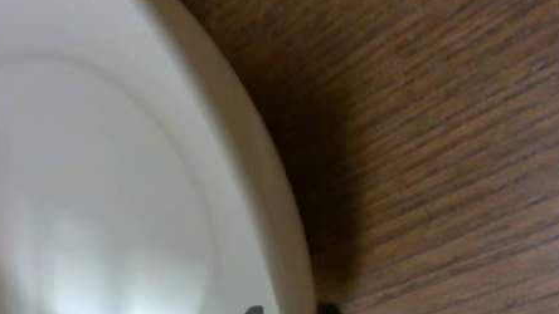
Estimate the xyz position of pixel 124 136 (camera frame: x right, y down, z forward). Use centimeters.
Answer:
(-4.2, -0.6, 11.2)

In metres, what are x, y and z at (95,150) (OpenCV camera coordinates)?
(-0.053, -0.002, 0.117)

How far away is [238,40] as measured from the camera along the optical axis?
0.102 metres

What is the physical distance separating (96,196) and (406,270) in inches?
3.53

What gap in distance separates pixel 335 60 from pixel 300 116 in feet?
0.050

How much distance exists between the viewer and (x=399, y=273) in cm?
9.9

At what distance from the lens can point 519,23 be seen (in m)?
0.080

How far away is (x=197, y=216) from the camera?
109mm

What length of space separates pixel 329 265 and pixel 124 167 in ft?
0.206

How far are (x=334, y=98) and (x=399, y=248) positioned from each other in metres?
0.039

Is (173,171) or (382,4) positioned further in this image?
(173,171)

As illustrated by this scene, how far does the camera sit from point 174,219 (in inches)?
4.41

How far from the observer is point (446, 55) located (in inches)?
3.36

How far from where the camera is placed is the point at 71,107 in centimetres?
11.7

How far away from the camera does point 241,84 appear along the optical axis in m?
0.102

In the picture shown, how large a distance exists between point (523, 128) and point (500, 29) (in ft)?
0.067

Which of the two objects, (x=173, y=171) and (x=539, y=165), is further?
(x=173, y=171)

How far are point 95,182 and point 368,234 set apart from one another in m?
0.080

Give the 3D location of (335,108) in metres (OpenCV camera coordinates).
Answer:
(0.013, -0.011, 0.096)

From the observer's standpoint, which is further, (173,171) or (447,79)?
(173,171)

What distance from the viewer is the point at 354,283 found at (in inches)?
4.10
